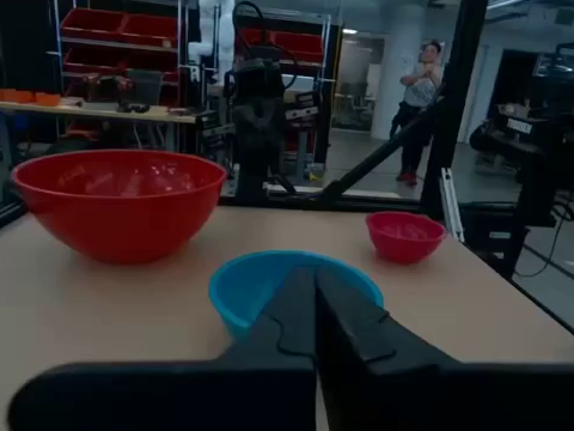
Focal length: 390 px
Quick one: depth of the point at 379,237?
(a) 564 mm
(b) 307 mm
a
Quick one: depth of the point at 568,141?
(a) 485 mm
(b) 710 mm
b
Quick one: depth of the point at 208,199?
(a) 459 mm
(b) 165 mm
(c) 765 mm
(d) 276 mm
a
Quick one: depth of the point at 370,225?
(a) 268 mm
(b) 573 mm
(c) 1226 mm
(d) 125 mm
b
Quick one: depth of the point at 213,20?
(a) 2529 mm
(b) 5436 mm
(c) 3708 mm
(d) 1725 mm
a
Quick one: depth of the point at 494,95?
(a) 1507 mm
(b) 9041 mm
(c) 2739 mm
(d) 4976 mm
d
